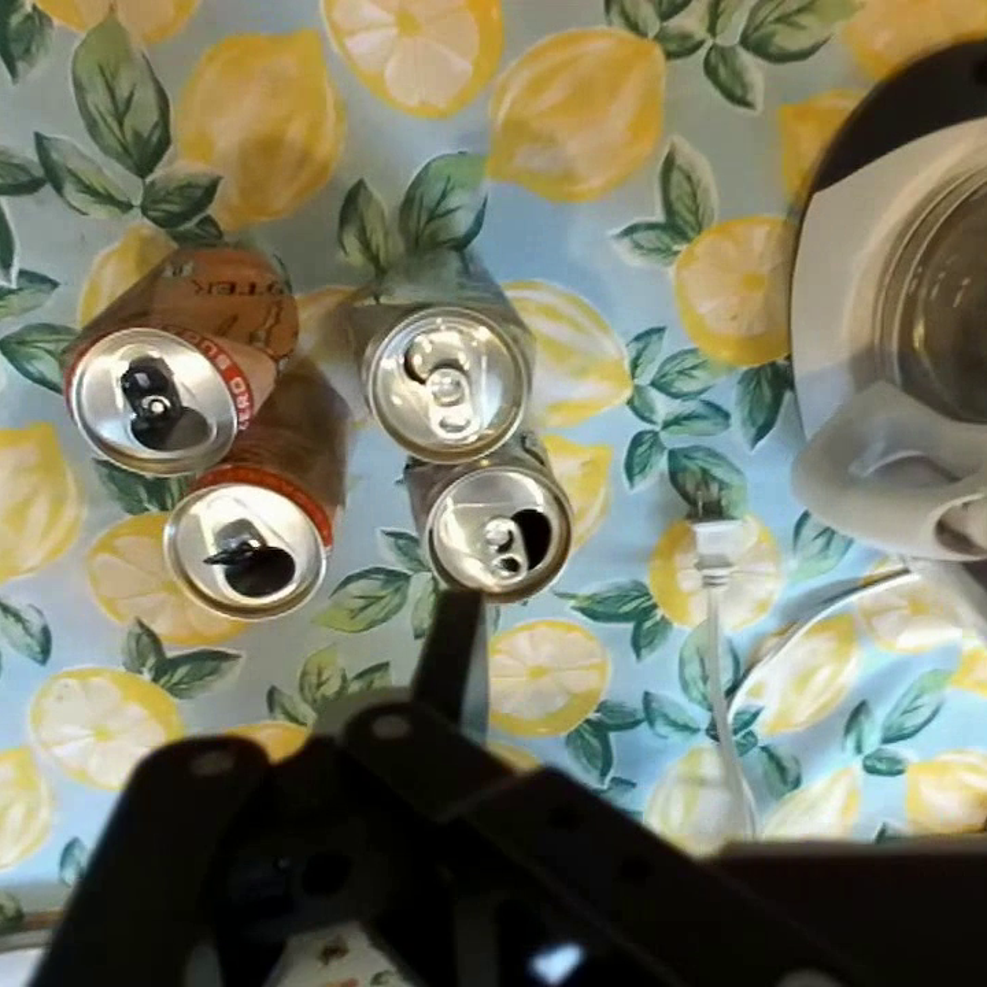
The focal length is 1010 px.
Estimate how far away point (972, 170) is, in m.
0.436
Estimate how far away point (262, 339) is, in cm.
36.8
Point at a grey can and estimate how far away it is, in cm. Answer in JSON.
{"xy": [491, 509], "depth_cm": 35.8}
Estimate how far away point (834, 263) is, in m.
0.462
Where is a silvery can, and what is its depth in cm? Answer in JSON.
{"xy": [180, 351], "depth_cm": 33.1}
